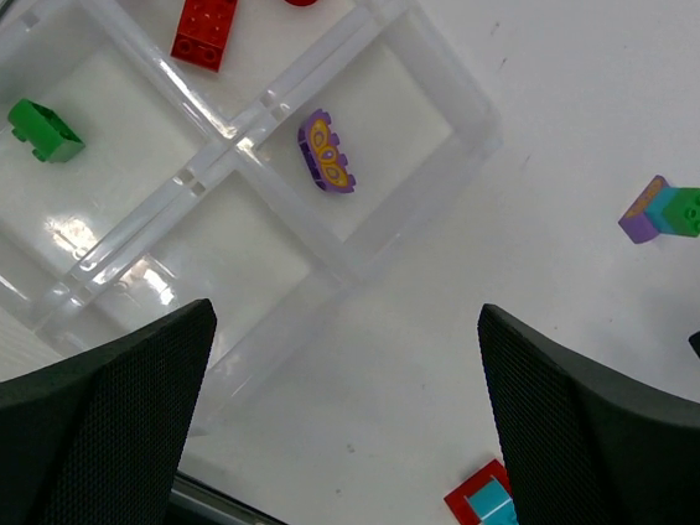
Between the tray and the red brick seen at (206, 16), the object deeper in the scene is the tray.
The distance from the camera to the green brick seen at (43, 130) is 29.1 cm.
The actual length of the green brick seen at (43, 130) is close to 4.6 cm.
